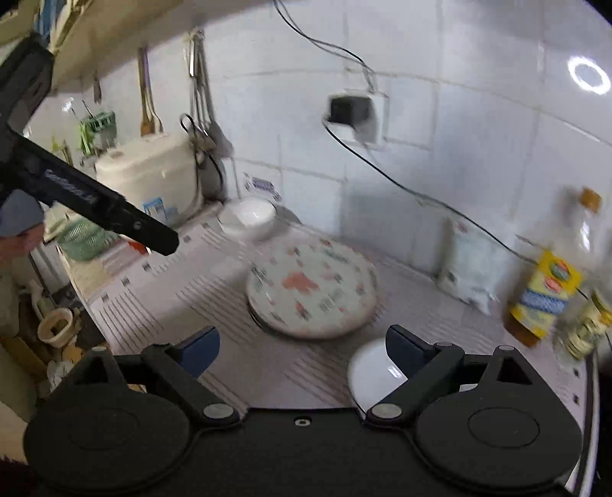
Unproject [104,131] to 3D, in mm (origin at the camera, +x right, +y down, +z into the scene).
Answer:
(-831, -557, 890)

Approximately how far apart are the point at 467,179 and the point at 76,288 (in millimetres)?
797

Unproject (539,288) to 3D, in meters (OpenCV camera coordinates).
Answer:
(0.341, 0.035, 0.303)

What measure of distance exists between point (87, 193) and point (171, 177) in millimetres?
510

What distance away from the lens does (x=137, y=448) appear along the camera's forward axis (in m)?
0.039

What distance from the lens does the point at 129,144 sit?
1.845 ft

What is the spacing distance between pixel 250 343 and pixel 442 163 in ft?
1.287

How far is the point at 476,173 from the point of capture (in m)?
0.353

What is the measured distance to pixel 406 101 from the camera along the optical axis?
35.8cm

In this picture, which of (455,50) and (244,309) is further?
(244,309)

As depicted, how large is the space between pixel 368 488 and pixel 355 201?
51.4 cm

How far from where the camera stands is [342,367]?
1.166 feet

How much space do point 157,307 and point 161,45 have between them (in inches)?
27.68

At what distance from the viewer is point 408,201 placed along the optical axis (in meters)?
0.453

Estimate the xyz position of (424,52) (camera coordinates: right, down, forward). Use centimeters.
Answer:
(17.2, -29.9, 29.4)

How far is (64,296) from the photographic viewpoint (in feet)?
4.727

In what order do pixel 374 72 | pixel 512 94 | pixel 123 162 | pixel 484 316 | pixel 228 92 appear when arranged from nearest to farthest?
1. pixel 512 94
2. pixel 374 72
3. pixel 484 316
4. pixel 123 162
5. pixel 228 92

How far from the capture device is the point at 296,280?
45.5 centimetres

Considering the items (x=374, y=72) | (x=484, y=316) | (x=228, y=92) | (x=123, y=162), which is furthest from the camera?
(x=228, y=92)

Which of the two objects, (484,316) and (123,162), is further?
(123,162)

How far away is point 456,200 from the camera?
39.7 cm

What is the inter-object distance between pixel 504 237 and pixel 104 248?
83.1 centimetres

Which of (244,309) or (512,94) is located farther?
(244,309)
